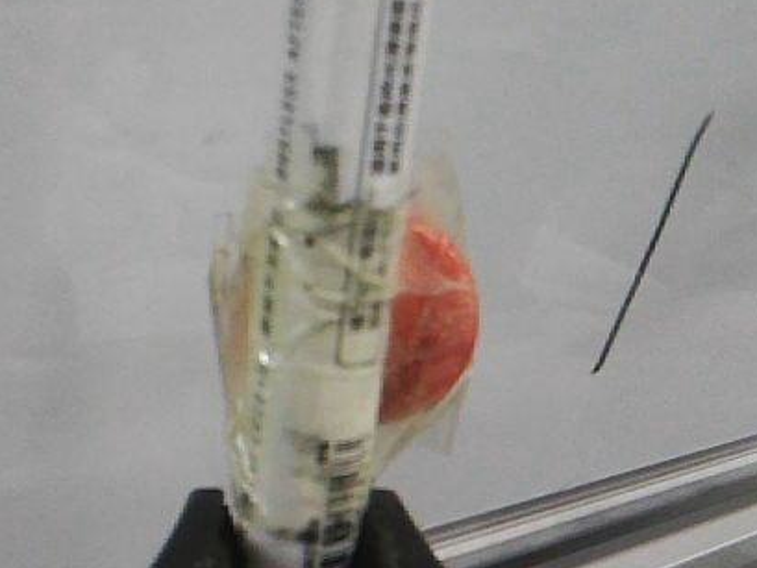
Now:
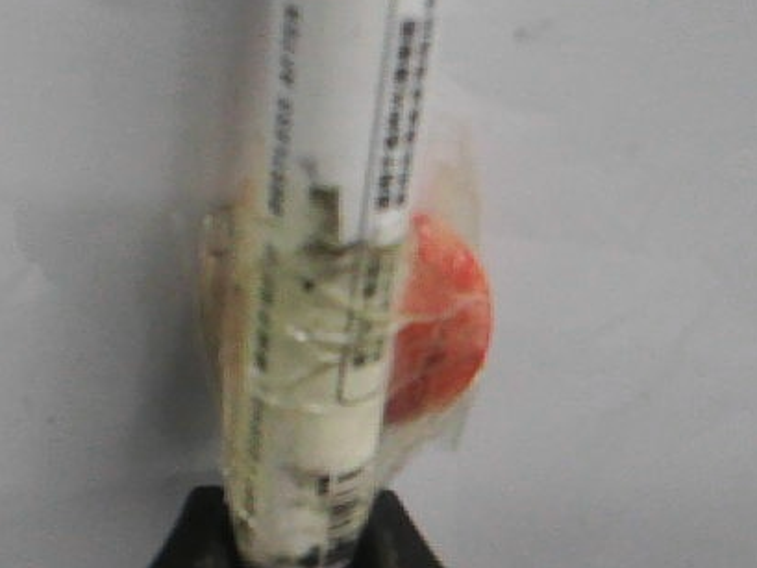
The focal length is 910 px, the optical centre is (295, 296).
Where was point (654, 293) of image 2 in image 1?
hidden
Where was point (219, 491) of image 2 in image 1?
on the gripper
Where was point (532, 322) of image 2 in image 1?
hidden
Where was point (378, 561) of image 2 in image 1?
on the gripper
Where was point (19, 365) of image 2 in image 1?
out of view
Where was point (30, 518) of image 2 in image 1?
out of view
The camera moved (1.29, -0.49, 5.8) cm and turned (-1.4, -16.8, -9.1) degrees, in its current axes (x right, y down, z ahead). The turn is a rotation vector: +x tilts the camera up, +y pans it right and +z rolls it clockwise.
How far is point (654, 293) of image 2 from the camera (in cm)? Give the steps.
In image 1: hidden, so can't triangulate
Estimated depth ≈ 13.8 cm
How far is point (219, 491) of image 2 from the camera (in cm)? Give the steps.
In image 1: it moves with the camera, so can't triangulate
Estimated depth ≈ 11.1 cm
